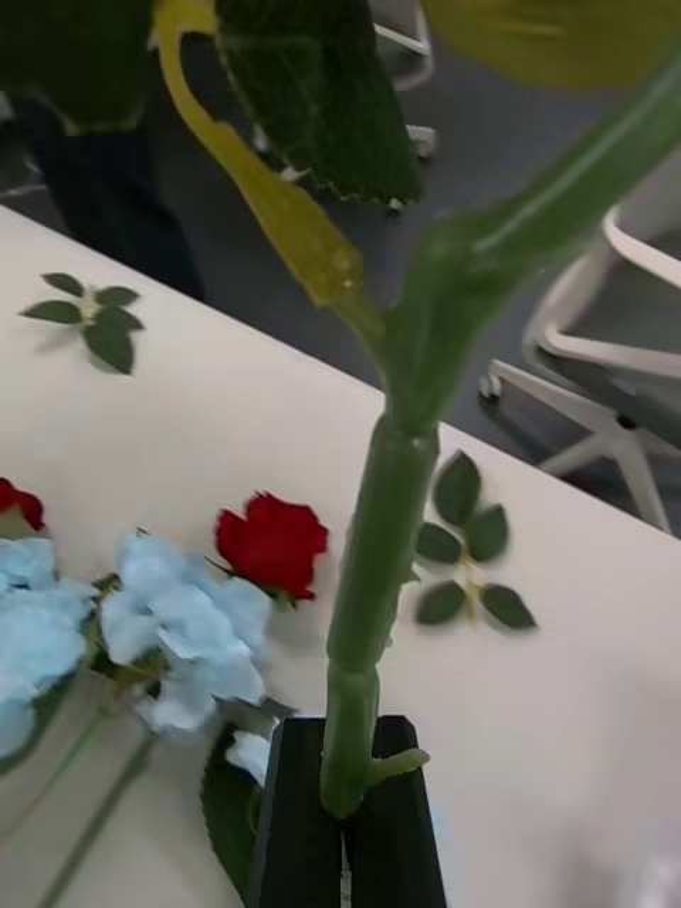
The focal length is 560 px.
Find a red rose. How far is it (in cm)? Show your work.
Position in the image: (273, 541)
Edges: (215, 525), (315, 557)
Span in pixels = sqrt((315 - 215)^2 + (557 - 525)^2) = 105 px
Actual span: about 7.6 cm
Depth = focal length * actual span / span in pixels = 560 * 7.6 / 105 = 40.5 cm
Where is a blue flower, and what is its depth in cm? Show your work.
Position in the image: (206, 639)
Edges: (177, 729), (189, 555)
Span in pixels = sqrt((189 - 177)^2 + (729 - 555)^2) = 174 px
Actual span: about 9.7 cm
Depth = focal length * actual span / span in pixels = 560 * 9.7 / 174 = 31.2 cm
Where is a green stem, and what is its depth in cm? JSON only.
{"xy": [138, 761], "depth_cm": 35.9}
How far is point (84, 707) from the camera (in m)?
0.377
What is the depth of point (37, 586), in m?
0.345
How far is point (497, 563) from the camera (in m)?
0.430
